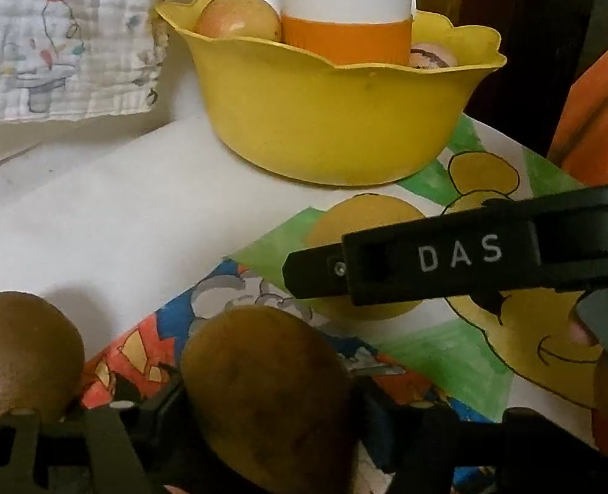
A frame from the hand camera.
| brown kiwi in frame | true |
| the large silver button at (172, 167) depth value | no large silver button in view |
